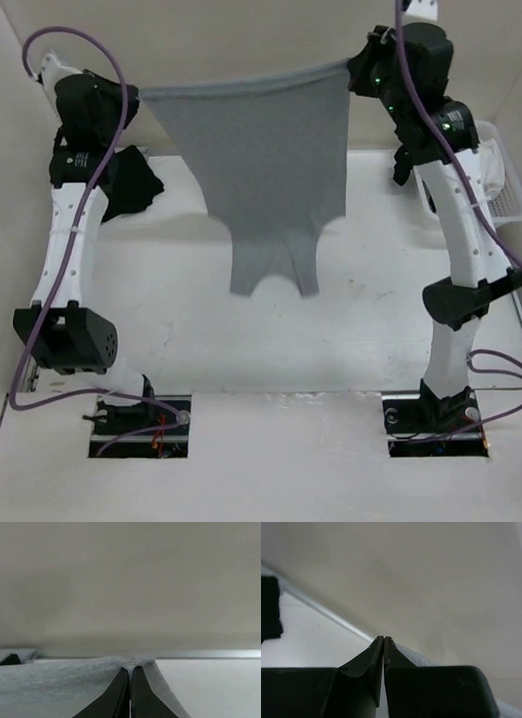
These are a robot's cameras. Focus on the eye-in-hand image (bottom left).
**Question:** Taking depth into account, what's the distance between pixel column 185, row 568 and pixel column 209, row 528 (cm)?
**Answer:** Approx. 8.4 centimetres.

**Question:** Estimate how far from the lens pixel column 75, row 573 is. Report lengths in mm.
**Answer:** Approx. 515 millimetres.

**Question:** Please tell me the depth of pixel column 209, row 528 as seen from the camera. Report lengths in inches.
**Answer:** Approx. 15.1 inches.

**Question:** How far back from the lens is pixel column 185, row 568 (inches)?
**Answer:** Approx. 17.9 inches.

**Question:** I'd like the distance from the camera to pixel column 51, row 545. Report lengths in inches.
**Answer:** Approx. 18.3 inches.

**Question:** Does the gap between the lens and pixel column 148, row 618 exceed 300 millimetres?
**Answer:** Yes.

